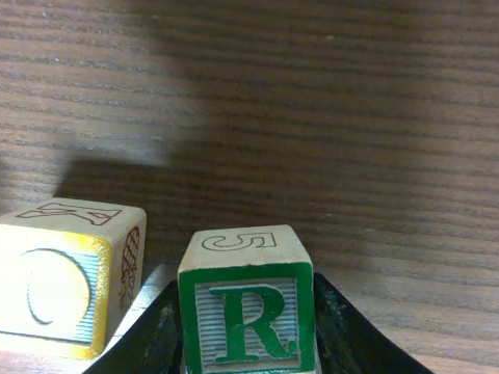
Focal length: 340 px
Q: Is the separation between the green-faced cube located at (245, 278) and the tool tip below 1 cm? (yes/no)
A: no
